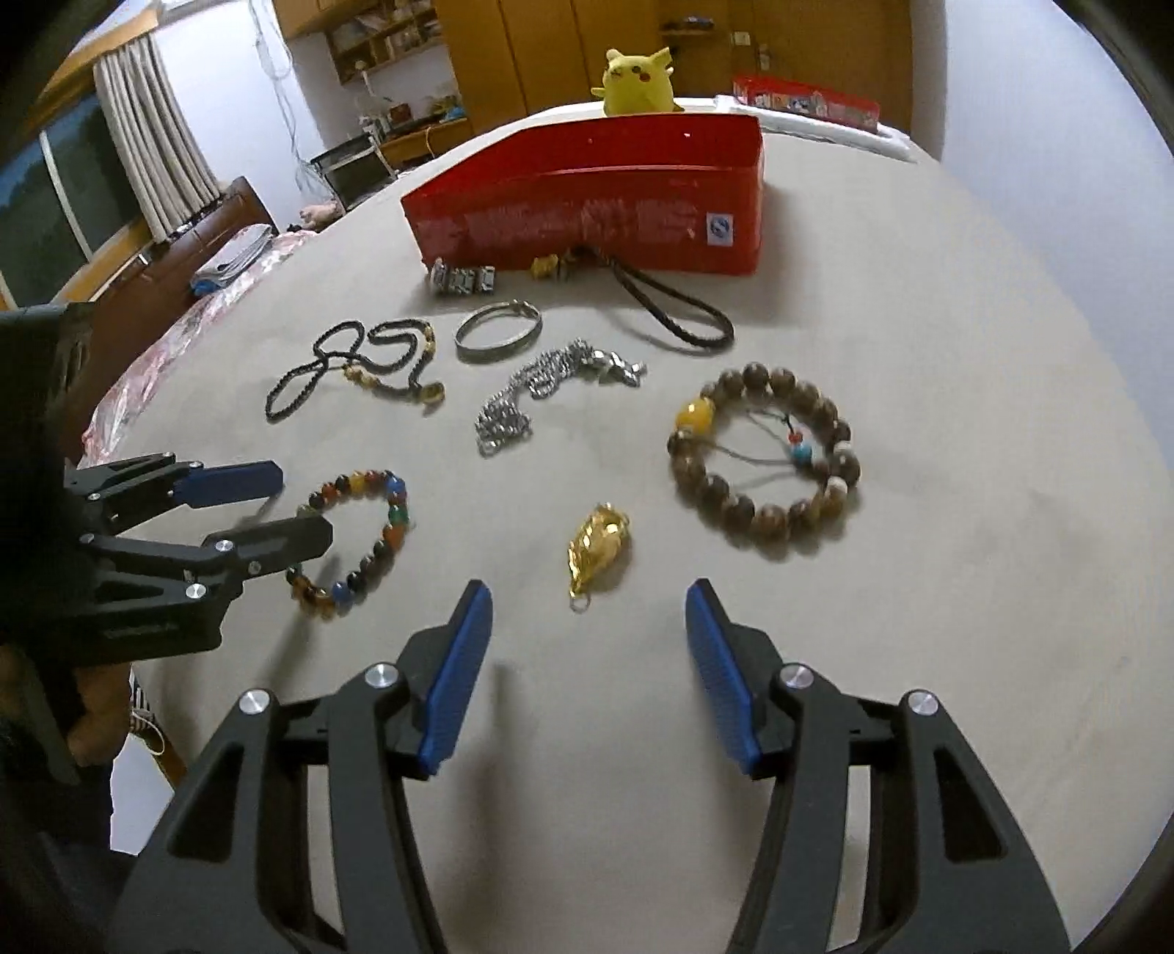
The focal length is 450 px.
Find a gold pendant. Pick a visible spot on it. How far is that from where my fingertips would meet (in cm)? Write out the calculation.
Where the fingertips would meet: pixel (592, 604), depth ≈ 12.9 cm
Gold pendant: pixel (599, 547), depth ≈ 13.9 cm
Ahead = object depth - fingertip depth = 13.9 - 12.9 = 1.0 cm
Right of the fingertips ≈ 0.2 cm
Down from the fingertips ≈ -1.6 cm
Total distance = sqrt(ahead^2 + right^2 + down^2) = sqrt(1.0^2 + 0.2^2 + (-1.6)^2) = 1.9 cm
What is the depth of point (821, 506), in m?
0.133
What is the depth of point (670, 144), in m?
0.349
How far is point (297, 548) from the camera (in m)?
0.142
